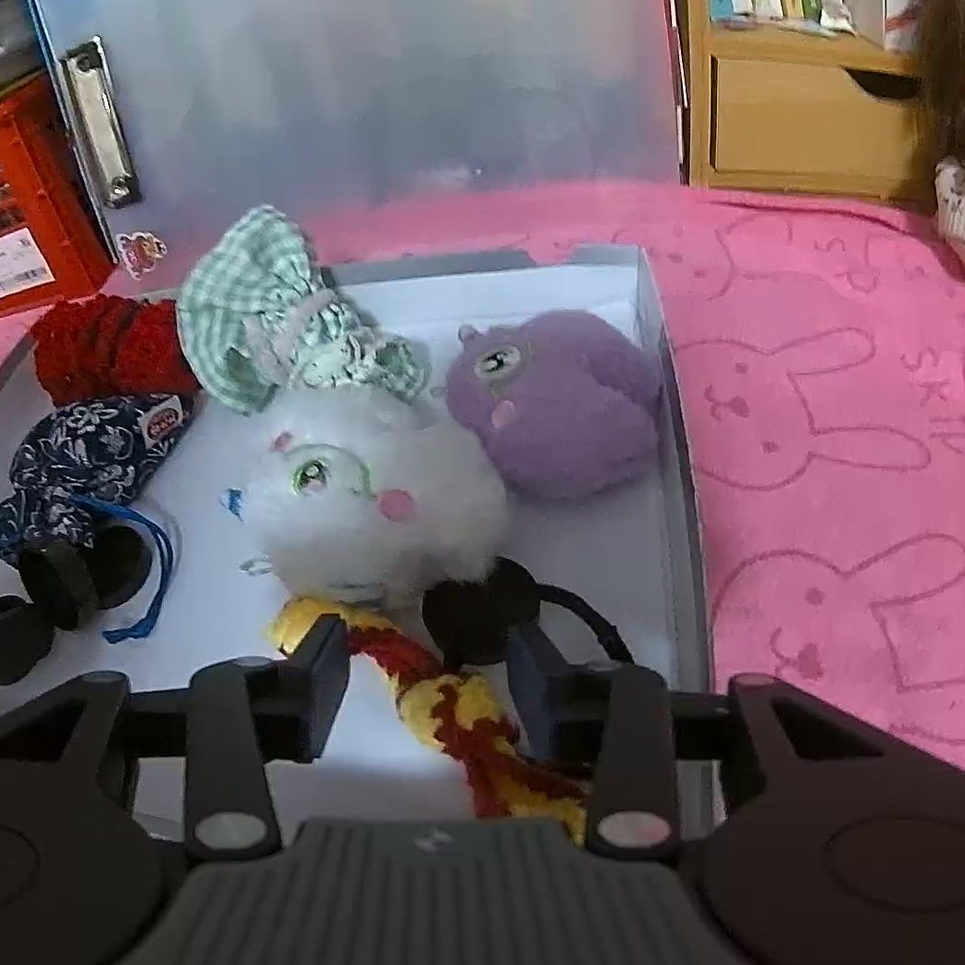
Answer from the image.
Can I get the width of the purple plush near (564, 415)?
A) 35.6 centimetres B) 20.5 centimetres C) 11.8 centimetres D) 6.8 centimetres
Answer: D
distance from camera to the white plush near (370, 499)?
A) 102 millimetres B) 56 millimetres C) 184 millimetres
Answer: C
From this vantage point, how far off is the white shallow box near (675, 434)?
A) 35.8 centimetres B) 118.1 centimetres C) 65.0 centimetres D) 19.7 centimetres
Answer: D
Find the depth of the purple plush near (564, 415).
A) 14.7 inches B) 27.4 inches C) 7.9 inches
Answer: C
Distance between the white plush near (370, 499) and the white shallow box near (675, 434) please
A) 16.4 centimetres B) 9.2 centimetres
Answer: B
